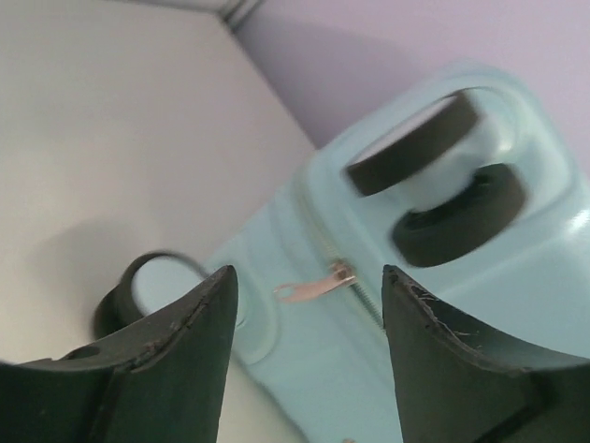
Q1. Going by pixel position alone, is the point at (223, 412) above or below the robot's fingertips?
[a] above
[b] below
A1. b

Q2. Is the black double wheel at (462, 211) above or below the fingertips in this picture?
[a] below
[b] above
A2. b

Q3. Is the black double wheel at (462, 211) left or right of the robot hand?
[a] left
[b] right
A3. b

